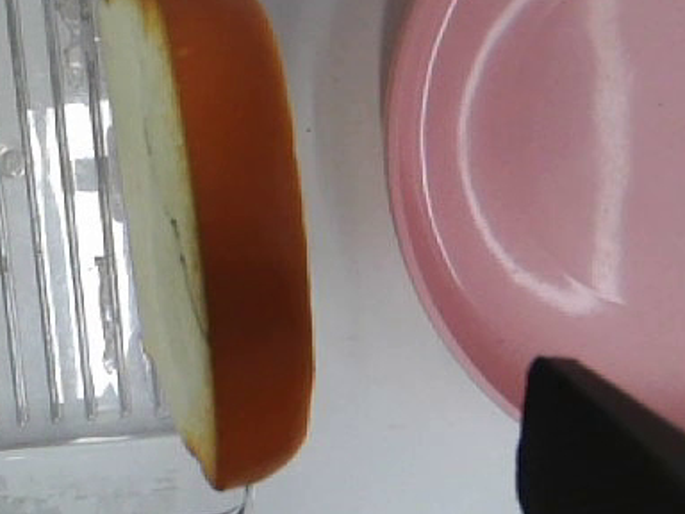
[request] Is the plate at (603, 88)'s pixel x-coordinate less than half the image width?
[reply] no
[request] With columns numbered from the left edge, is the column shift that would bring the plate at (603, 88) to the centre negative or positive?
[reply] negative
